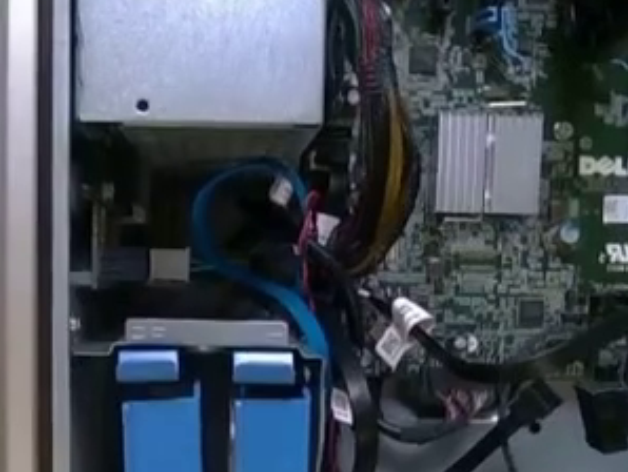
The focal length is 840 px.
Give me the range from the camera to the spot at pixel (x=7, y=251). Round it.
About 37 centimetres
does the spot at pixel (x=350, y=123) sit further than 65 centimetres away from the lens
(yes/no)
No
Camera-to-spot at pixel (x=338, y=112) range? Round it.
About 36 centimetres
